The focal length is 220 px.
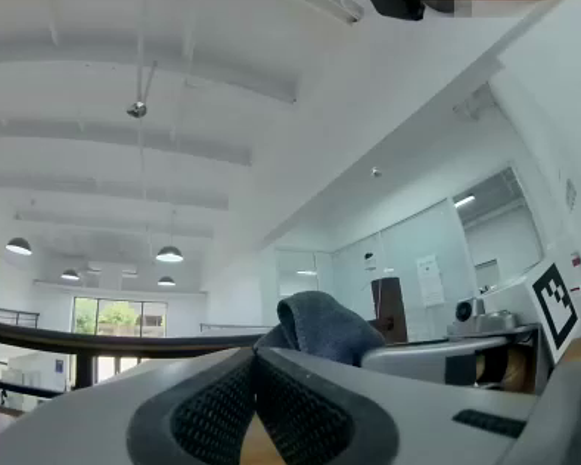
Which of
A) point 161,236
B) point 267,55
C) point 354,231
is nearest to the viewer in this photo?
point 267,55

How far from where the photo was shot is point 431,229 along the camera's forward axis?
3961 mm

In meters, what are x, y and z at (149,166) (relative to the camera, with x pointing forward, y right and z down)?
(4.050, -2.929, -1.458)

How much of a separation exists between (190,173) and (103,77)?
8.660ft

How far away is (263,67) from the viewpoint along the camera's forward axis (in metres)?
2.911

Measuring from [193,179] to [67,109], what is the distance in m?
2.956

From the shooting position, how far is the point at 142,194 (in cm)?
463.3

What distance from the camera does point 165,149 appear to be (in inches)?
149.84

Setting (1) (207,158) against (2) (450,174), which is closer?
(2) (450,174)

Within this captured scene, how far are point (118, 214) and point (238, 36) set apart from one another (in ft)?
17.110

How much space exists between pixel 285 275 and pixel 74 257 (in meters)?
6.702

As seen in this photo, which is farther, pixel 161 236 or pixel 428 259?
pixel 161 236

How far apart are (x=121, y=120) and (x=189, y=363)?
4.557m

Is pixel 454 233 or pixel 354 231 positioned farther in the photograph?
pixel 354 231

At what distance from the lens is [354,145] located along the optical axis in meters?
2.524

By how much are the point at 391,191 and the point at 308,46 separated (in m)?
2.937

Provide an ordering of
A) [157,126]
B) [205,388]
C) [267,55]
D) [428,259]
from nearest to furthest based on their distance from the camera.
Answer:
[205,388] → [267,55] → [157,126] → [428,259]

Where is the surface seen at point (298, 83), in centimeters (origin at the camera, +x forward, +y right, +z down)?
(329.1, 19.3, -241.3)

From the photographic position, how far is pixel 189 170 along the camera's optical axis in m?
4.502

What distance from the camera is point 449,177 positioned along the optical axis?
140.29 inches

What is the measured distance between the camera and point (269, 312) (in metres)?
4.549

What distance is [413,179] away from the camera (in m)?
3.936

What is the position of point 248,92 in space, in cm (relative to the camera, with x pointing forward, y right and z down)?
(305.9, -57.9, -214.7)
